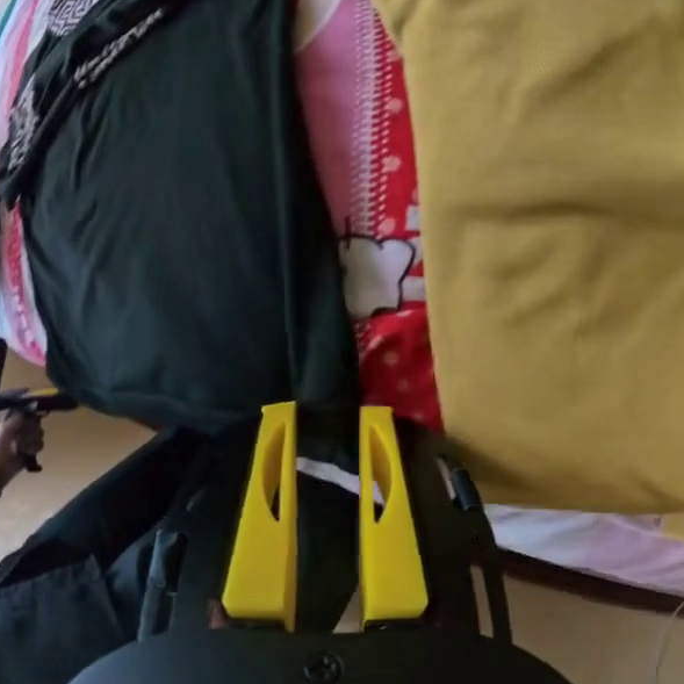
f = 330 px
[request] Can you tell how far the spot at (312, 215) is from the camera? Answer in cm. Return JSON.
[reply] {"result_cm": 15.0}
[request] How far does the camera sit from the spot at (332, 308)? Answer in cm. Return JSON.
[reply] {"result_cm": 15.4}
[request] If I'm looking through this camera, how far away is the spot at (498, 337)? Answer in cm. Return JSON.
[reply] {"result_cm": 11.6}
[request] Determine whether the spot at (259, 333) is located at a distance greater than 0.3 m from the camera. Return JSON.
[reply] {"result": false}
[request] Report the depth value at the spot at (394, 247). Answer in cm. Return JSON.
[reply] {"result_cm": 14.7}
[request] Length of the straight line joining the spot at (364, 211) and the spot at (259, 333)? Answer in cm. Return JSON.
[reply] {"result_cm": 8.3}
